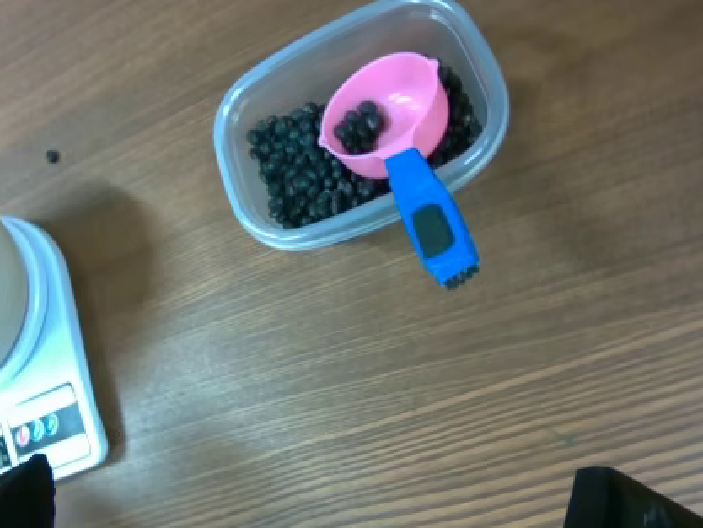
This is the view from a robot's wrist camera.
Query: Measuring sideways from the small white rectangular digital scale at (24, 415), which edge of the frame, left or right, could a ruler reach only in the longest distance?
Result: right
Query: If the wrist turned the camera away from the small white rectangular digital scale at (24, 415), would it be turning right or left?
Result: right
